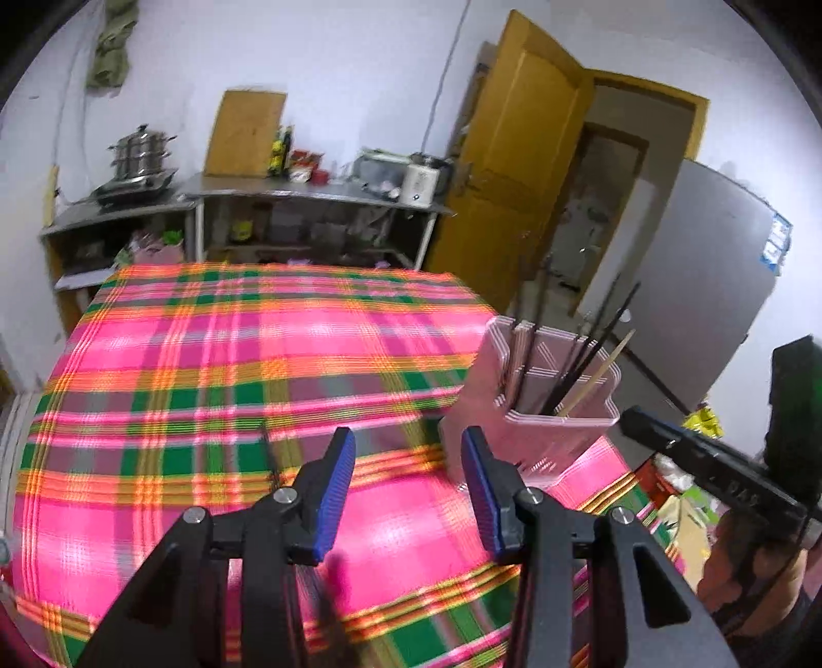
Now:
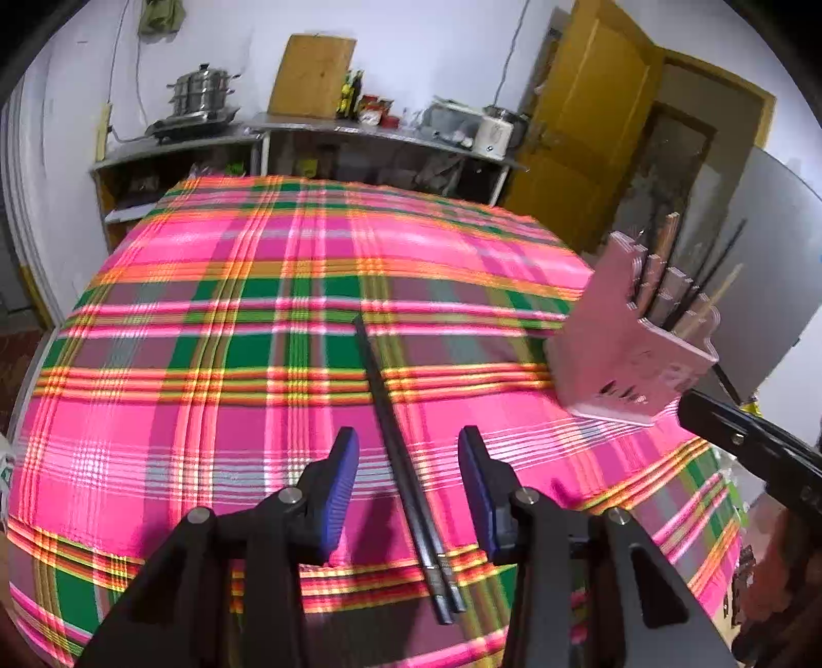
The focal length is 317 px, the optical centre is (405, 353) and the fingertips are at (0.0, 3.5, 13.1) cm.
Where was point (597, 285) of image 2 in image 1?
[475, 374]
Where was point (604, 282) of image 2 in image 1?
[480, 372]
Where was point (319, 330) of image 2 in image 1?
[231, 438]
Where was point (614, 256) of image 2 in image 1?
[487, 347]
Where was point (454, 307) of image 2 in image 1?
[349, 401]
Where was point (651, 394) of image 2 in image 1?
[546, 462]
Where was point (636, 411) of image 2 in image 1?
[536, 475]
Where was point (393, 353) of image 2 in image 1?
[292, 455]
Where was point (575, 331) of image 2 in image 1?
[462, 414]
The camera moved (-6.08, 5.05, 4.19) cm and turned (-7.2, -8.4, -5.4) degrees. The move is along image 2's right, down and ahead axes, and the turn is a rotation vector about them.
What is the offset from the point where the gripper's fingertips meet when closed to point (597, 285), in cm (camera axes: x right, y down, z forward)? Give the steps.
In image 1: (475, 374)
Lens distortion: too large to triangulate
Depth by eye ≈ 23.7 cm
Right of the camera ≈ 16.8 cm
Down from the camera ≈ -5.9 cm
Offset = (right, down, depth) - fingertips = (16.8, -5.9, 23.7) - (0.0, 3.5, 13.1) = (16.8, -9.4, 10.6) cm
If I closed now, would that point be between the fingertips? no
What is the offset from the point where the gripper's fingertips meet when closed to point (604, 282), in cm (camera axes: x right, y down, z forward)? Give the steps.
In image 1: (480, 372)
Lens distortion: too large to triangulate
Depth by eye ≈ 22.5 cm
Right of the camera ≈ 16.9 cm
Down from the camera ≈ -6.0 cm
Offset = (right, down, depth) - fingertips = (16.9, -6.0, 22.5) - (0.0, 3.5, 13.1) = (16.9, -9.5, 9.4) cm
If I closed now, would that point be between the fingertips? no
